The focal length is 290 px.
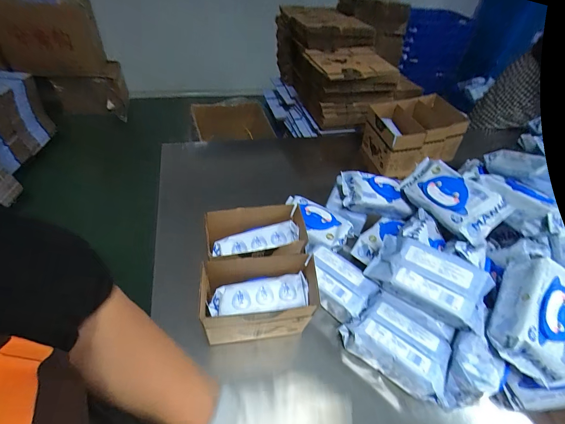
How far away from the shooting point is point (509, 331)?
493mm

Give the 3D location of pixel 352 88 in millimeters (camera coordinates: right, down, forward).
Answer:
(252, -446, 1051)

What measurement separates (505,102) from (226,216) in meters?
1.323

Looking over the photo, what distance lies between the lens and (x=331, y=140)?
120.0 centimetres

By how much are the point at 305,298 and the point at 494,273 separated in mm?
430

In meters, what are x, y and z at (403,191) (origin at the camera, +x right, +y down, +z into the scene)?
(0.297, -0.050, 0.711)

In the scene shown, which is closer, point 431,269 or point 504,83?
point 431,269

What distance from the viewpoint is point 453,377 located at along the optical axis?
50.0 centimetres

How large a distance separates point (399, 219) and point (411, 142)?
29.6 cm

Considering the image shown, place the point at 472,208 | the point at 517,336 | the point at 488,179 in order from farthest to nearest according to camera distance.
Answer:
the point at 488,179 > the point at 472,208 > the point at 517,336

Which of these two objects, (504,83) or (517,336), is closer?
(517,336)

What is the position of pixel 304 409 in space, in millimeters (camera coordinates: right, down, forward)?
(25, 225, 332)

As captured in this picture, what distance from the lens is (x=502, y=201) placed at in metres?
0.597

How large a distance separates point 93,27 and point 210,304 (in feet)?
7.126

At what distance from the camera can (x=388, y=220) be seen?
29.76 inches

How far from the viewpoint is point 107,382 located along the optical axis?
0.895 feet

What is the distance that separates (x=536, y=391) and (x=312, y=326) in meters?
0.417

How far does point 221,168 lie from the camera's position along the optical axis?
1.564 meters

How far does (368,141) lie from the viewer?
3.451 ft

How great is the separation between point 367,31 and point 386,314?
1.184 meters

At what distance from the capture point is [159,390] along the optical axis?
285 mm

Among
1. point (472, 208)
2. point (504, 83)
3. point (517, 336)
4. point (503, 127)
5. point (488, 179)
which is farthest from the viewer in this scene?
point (503, 127)

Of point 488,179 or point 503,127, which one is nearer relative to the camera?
point 488,179
